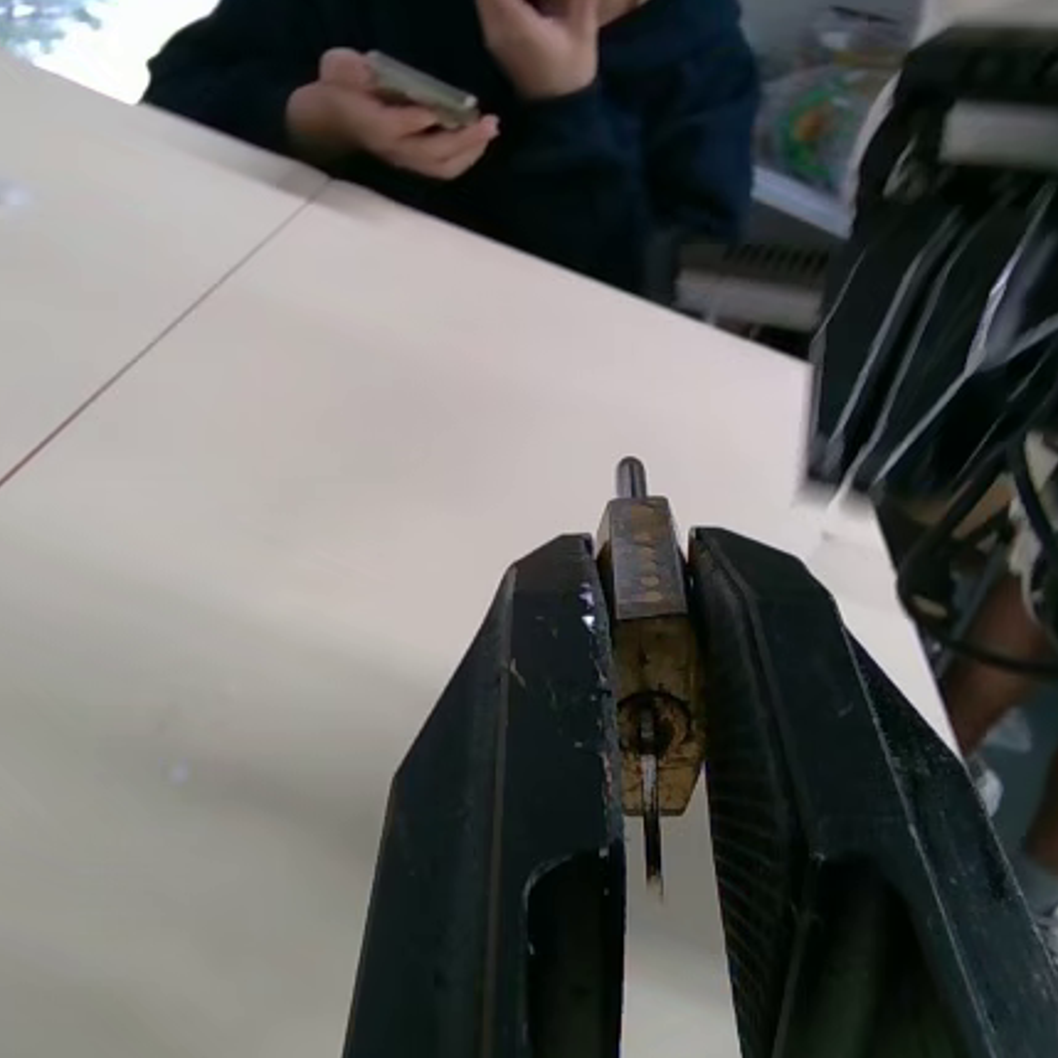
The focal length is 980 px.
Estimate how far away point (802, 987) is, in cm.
6.2
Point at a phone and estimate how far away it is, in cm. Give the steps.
Location: (400, 85)
Endpoints: (372, 71), (477, 120)
Span in pixels = sqrt((477 - 372)^2 + (120 - 71)^2) = 116 px
Actual span ≈ 7.3 cm
Depth = focal length * actual span / span in pixels = 980 * 7.3 / 116 = 61.7 cm
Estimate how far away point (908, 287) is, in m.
0.12
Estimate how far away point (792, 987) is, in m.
0.06
